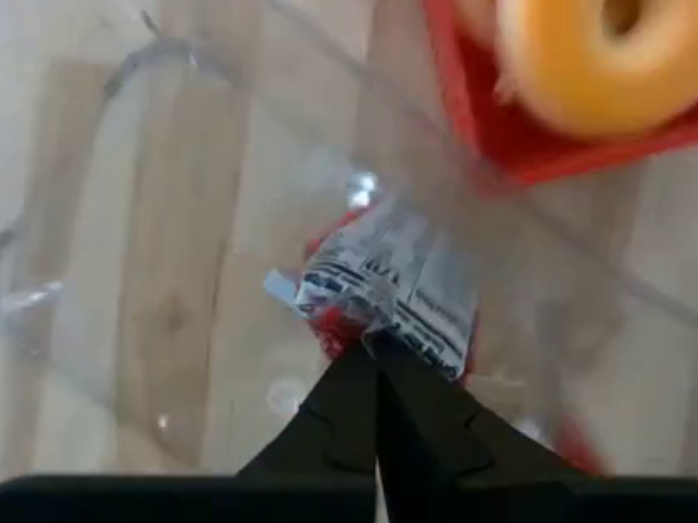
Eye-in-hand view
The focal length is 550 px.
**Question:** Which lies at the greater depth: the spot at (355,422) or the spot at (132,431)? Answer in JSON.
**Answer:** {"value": "spot at (132,431)"}

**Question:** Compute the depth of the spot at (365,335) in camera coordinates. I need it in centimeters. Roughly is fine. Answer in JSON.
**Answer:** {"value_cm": 11}

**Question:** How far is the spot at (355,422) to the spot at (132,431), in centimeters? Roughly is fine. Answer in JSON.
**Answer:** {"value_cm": 19}

